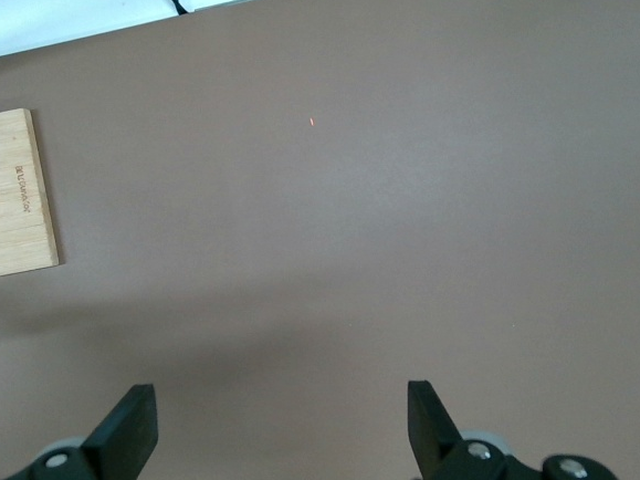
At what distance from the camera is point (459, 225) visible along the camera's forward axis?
2.027 feet

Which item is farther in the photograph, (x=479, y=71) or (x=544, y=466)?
(x=479, y=71)

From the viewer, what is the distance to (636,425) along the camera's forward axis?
2.042 ft

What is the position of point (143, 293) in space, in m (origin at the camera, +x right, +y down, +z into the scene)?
(-0.267, 0.081, 0.639)

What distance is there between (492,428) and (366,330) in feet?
0.767

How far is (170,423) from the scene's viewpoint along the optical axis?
647mm

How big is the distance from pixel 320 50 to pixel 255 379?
0.493 m

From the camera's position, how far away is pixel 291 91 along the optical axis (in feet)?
2.023

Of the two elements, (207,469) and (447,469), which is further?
(207,469)

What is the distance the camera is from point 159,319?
0.640 metres

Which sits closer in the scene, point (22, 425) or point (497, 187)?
point (497, 187)

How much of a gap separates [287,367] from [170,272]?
225mm

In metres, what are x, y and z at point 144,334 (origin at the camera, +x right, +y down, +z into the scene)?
(-0.266, 0.143, 0.642)

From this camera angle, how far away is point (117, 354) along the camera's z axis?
0.645 m

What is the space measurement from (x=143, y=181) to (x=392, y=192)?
14.56 inches

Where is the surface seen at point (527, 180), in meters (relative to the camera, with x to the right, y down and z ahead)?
(0.296, -0.084, 0.611)

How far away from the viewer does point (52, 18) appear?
623mm

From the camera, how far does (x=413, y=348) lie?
628 millimetres

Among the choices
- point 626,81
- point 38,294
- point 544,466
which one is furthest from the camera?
point 38,294

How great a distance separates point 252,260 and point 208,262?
0.218 feet

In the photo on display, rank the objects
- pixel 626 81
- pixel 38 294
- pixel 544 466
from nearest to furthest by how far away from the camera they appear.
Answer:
1. pixel 544 466
2. pixel 626 81
3. pixel 38 294

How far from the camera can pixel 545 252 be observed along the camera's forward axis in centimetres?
61.5

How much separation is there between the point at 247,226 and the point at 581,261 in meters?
0.484
